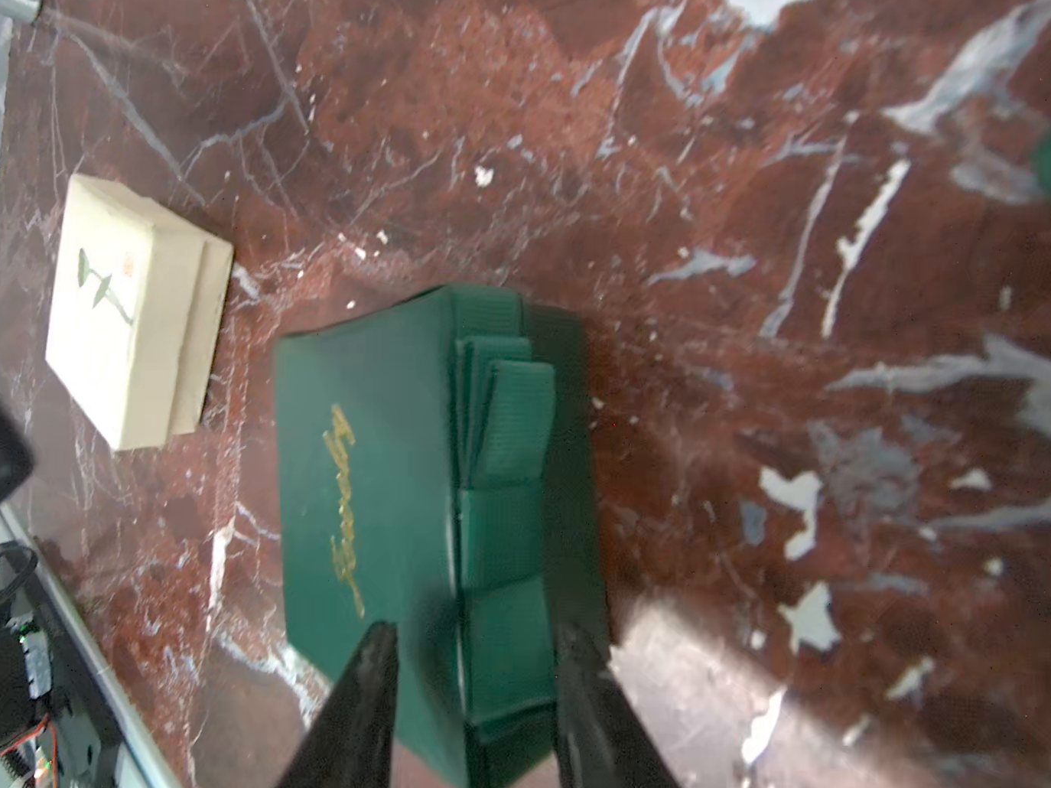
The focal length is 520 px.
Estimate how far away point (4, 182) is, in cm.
41.2
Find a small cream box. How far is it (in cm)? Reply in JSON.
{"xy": [143, 272], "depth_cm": 19.5}
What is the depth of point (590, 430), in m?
0.133
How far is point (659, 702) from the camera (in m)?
0.122
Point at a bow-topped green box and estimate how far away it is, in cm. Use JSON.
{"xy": [434, 399], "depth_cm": 9.4}
